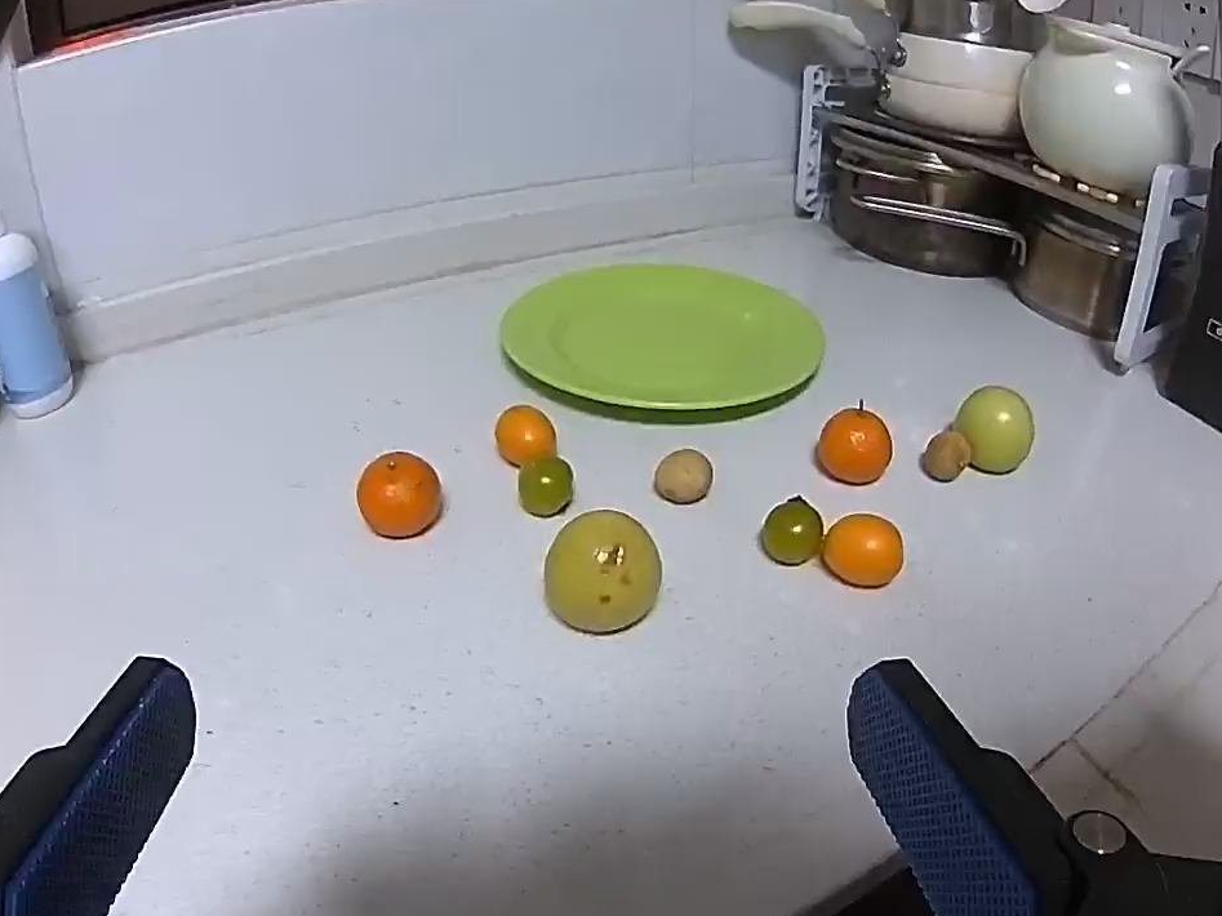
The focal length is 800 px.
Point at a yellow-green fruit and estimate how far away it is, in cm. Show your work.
Pixel: (601, 569)
Endpoints: (603, 510), (603, 634)
Apparent span = 634 - 510 = 124 px
True span ≈ 5.0 cm
Depth = focal length * true span / apparent span = 800 * 5.0 / 124 = 32.3 cm
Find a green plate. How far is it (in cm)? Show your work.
Pixel: (662, 337)
Endpoints: (498, 330), (824, 350)
Apparent span = sqrt((824 - 498)^2 + (350 - 330)^2) = 327 px
True span ≈ 21.7 cm
Depth = focal length * true span / apparent span = 800 * 21.7 / 327 = 53.1 cm
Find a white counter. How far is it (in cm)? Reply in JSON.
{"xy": [298, 724], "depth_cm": 28.8}
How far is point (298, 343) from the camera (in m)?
0.57
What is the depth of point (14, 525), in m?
0.40
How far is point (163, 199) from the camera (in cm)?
55.9
